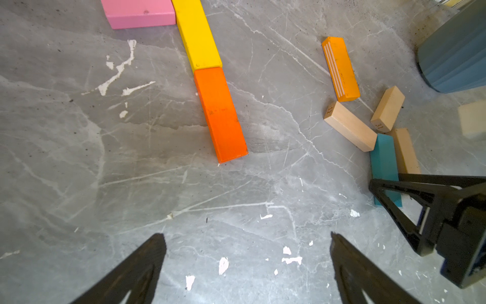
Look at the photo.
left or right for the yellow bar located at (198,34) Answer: left
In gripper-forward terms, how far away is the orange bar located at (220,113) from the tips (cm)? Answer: roughly 10.0 cm
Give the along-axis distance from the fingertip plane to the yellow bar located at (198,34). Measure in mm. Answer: roughly 143 mm
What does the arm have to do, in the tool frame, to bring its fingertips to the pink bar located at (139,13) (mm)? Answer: left by 99 mm, up by 122 mm and forward by 134 mm
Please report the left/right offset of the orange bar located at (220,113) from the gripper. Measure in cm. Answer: left by 2.3 cm
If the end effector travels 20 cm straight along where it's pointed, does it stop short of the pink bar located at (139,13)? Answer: no
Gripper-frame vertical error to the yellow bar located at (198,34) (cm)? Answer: up by 10.7 cm
